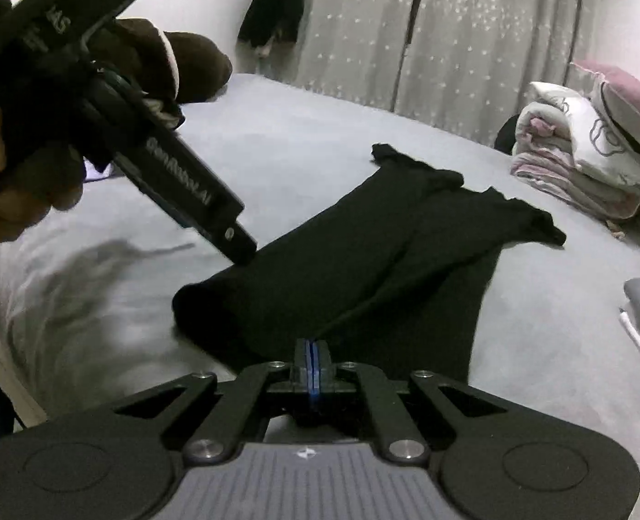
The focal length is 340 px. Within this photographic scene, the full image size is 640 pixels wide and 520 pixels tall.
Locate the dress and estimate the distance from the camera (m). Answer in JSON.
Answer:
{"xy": [349, 280], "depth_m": 0.254}

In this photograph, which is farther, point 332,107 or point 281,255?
point 332,107

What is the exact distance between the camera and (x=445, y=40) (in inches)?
77.28

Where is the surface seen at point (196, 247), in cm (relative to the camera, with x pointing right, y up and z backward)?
(-9.6, 1.0, -25.3)

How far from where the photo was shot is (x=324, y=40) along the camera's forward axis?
228.6 centimetres

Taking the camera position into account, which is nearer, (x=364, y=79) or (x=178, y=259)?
(x=178, y=259)

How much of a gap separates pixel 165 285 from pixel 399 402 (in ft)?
0.598

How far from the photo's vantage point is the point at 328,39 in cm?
227.4

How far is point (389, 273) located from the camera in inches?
10.98

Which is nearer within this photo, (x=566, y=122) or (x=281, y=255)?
(x=281, y=255)

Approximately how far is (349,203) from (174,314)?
24.9 centimetres

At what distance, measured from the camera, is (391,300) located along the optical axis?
241 mm

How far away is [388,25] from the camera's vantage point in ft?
6.790

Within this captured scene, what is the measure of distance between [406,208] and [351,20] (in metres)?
2.494

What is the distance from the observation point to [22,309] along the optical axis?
15.6 cm

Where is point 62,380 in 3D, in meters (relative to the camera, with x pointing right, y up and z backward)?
(-0.137, -0.064, -0.134)

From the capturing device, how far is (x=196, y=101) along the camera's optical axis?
0.880m

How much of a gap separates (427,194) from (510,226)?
0.130 m
